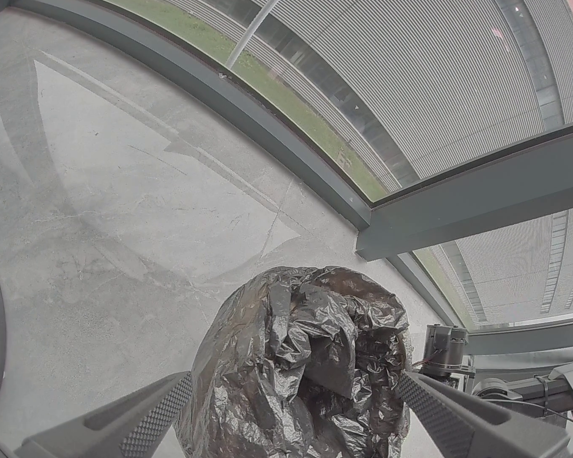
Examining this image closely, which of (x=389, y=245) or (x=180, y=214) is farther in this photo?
(x=389, y=245)

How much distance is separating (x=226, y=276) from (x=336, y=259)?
29.9cm

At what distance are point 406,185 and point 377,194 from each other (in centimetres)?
8.8

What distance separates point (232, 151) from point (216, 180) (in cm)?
8.2

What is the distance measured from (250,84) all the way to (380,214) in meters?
0.475

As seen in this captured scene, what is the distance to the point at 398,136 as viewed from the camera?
52.2 cm

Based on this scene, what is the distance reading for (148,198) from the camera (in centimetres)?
32.4

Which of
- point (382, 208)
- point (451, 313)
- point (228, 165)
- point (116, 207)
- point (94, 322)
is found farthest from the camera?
point (451, 313)

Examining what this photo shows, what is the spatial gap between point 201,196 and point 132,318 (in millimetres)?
230

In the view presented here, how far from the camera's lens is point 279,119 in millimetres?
508

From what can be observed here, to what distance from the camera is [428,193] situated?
19.84 inches

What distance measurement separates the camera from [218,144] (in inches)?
17.11

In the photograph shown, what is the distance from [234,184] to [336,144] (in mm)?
277

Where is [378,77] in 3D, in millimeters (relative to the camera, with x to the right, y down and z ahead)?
(191, -333, 409)

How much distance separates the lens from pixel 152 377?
0.242 meters

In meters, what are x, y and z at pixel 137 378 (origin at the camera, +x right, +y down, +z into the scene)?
(-0.217, 0.203, 0.229)

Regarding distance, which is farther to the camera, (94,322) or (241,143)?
(241,143)

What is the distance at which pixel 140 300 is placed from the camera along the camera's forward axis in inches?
10.77

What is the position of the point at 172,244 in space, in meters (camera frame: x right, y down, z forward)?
(-0.182, 0.020, 0.327)

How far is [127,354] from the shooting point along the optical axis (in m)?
0.235

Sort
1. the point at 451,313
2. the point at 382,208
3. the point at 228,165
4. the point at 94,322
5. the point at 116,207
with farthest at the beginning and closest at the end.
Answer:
the point at 451,313, the point at 382,208, the point at 228,165, the point at 116,207, the point at 94,322

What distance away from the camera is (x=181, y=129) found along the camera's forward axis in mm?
392

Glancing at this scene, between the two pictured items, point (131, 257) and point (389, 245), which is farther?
point (389, 245)
